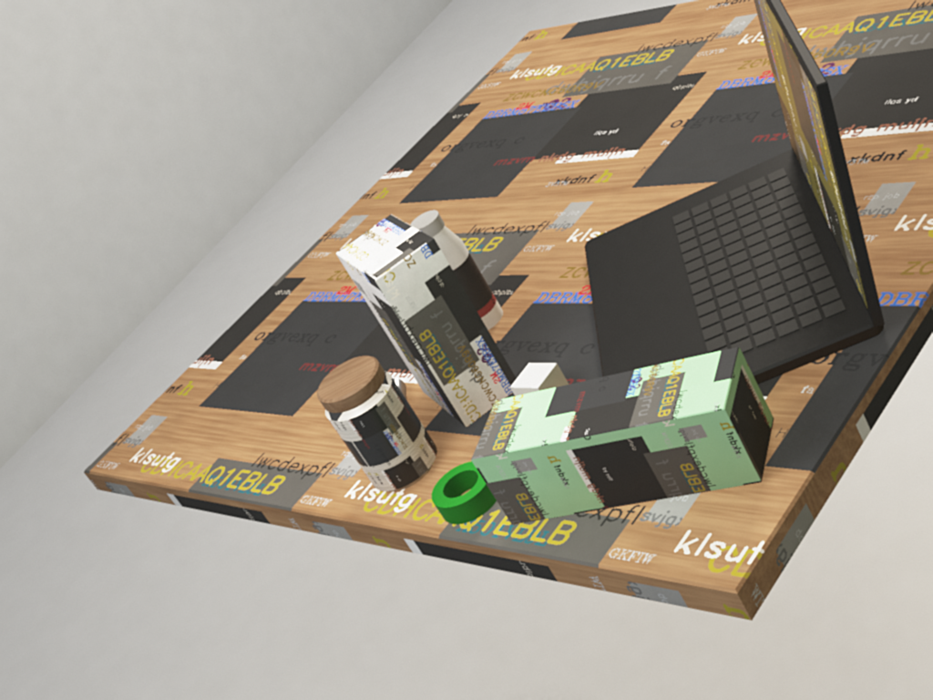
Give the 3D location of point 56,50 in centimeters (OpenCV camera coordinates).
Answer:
(-109.0, -79.5, 384.1)

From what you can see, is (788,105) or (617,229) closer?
(788,105)

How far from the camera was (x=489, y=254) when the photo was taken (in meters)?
1.516

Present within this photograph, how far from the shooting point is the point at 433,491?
1.172 meters

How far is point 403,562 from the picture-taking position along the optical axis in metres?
2.492

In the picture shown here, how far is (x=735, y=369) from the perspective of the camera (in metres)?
1.018

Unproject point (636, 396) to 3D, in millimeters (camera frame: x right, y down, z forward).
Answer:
(123, 33, 1046)

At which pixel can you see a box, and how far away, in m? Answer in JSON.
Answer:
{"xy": [428, 318], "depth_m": 1.218}

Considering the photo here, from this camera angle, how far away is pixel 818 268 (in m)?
1.173

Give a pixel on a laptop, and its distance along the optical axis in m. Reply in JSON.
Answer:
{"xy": [746, 249], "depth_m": 1.253}

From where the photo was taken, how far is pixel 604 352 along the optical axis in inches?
48.43

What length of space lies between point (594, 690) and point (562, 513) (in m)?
1.002

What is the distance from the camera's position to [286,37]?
445.4cm

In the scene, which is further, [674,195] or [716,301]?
[674,195]

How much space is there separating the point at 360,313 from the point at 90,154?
256.8 centimetres

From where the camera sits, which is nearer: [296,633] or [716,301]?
[716,301]

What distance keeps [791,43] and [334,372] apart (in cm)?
45.6

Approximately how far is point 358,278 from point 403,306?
0.068 metres

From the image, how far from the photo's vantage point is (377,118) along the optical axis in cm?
442.5
